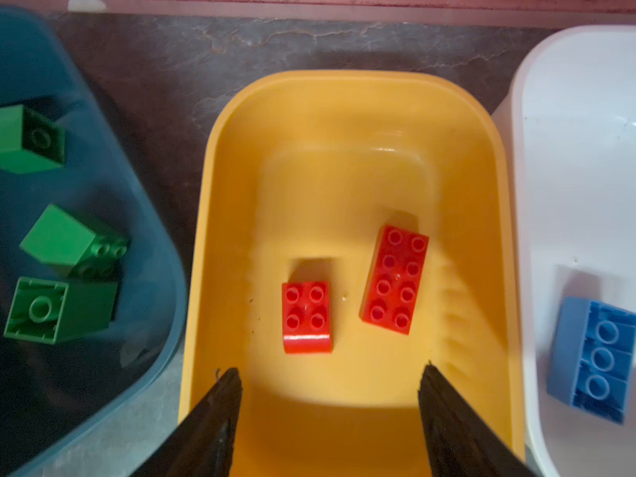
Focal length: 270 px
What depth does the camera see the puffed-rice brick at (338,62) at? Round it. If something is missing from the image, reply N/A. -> N/A
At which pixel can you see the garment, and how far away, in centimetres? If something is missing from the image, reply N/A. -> N/A
Depth estimate for the surface at (102,390), please. Round it. -> 20 centimeters
Not the pixel distance, the real one: how far is the square red brick at (306,315) from the surface at (232,119)? Round it. If something is missing from the image, reply N/A. -> 12 centimeters
